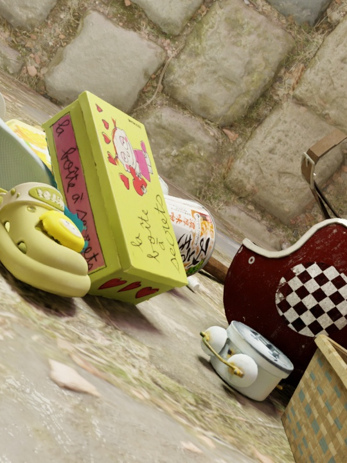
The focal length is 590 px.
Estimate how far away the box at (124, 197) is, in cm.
67.1
